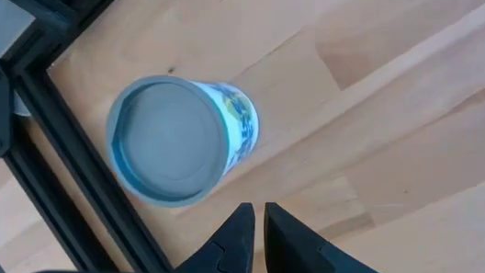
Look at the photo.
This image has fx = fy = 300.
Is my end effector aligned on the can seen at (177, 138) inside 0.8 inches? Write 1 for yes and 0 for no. 0
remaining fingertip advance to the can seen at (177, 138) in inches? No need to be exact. 2 inches
